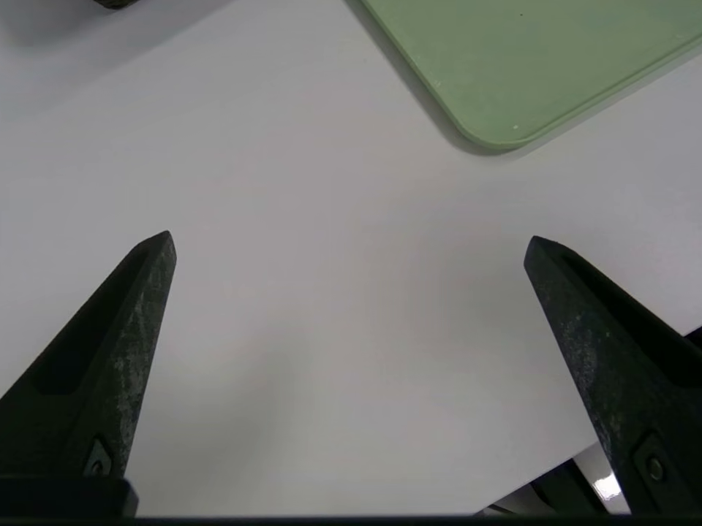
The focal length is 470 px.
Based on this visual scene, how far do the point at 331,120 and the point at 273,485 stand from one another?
23.8cm

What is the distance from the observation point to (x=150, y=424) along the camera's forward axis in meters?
0.284

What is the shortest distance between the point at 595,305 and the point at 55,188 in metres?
0.360

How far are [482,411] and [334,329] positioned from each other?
3.83 inches

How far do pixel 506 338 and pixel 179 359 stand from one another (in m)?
0.202

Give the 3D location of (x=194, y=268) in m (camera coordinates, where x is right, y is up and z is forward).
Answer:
(-0.105, -0.004, 0.308)

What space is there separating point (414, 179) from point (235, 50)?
0.170m

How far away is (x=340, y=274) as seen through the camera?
301 mm

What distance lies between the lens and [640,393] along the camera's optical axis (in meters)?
0.084

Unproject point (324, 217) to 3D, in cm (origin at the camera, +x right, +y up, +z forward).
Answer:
(-1.8, 3.0, 31.1)

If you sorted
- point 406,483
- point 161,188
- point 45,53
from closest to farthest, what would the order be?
1. point 406,483
2. point 161,188
3. point 45,53

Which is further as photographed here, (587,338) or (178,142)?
(178,142)

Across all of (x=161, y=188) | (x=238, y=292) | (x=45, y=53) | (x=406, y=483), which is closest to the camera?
(x=406, y=483)

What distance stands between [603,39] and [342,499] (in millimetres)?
338

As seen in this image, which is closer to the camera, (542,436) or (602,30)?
(542,436)

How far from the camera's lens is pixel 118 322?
0.281 ft

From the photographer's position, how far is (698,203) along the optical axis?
0.297 m

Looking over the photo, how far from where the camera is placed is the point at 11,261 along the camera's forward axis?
0.319 m

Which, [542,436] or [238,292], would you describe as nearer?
[542,436]

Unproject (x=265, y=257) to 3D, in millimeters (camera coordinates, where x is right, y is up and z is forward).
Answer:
(-57, 4, 307)

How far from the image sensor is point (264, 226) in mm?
312

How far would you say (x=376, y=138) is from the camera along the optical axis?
12.71 inches

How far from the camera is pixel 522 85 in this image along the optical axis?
1.055 feet
